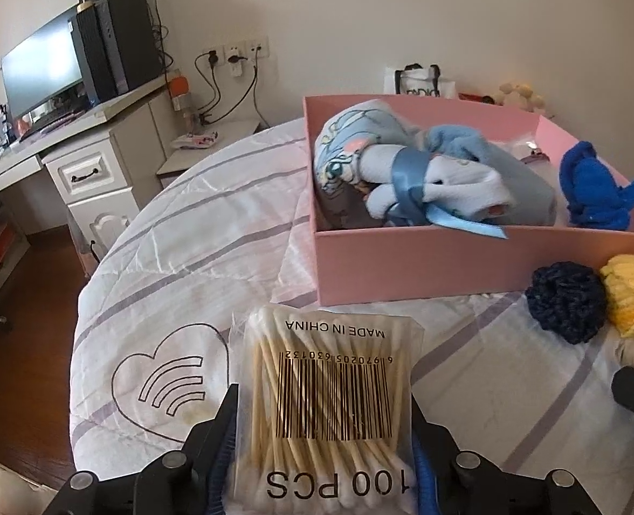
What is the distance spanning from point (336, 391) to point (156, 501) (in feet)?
0.19

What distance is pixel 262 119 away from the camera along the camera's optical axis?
127.6cm

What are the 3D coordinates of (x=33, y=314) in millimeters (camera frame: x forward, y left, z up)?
(1362, 1538, -222)

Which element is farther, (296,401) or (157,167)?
(157,167)

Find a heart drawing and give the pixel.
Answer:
(170, 381)

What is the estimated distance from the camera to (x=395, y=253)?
0.17 meters

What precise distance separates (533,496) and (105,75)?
3.976ft

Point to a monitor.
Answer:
(43,74)

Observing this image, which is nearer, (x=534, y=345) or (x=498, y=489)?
(x=498, y=489)

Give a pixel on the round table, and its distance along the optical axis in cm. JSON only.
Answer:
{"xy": [188, 278], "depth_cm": 20.4}

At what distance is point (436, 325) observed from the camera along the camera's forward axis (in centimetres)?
16.2

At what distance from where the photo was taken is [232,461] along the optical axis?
0.276ft

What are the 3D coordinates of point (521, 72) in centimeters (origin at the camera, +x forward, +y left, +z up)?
(108.3, -83.1, 81.8)

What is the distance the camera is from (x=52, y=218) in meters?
1.66

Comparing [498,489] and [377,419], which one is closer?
[498,489]

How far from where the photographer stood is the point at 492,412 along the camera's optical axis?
124 mm

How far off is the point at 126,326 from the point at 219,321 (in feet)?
0.22

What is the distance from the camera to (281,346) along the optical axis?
97 millimetres

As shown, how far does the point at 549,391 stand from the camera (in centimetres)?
12.7

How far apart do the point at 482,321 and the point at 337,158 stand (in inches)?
4.94
